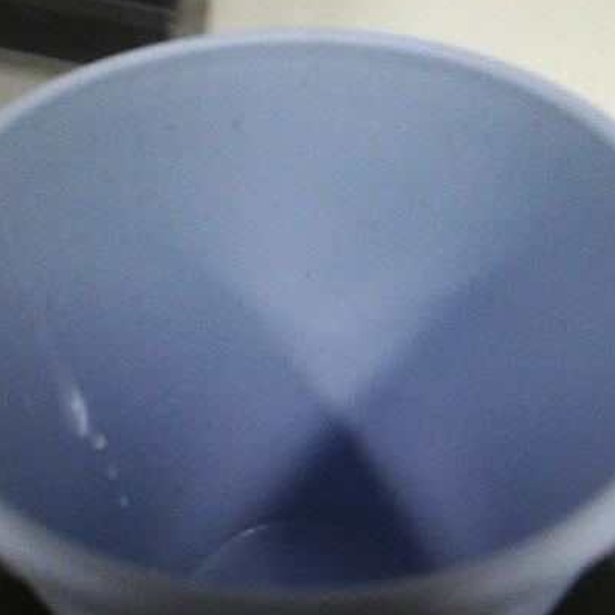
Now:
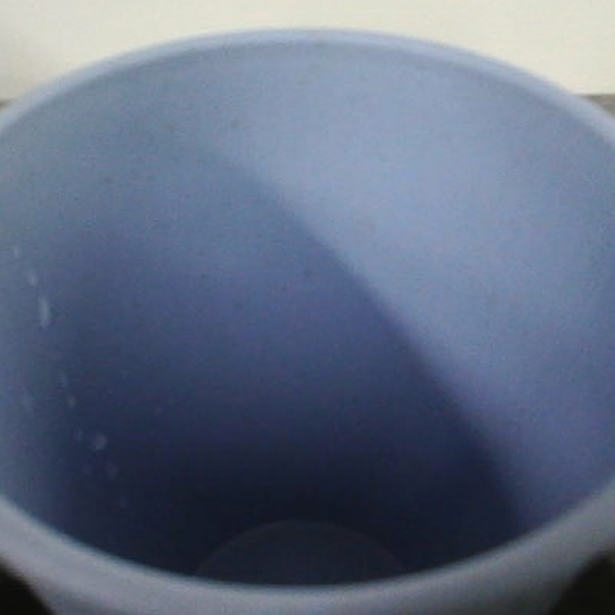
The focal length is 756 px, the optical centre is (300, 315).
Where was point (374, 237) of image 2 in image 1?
moved
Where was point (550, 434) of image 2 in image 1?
moved
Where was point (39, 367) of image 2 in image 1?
moved
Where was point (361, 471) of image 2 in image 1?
moved
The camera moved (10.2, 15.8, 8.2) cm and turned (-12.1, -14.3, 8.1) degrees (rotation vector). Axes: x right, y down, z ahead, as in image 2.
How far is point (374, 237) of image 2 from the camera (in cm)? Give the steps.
Match in image 1: it moved, so can't triangulate
Estimated depth ≈ 12.0 cm
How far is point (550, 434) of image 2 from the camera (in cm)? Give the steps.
Match in image 1: it moved, so can't triangulate
Estimated depth ≈ 10.1 cm
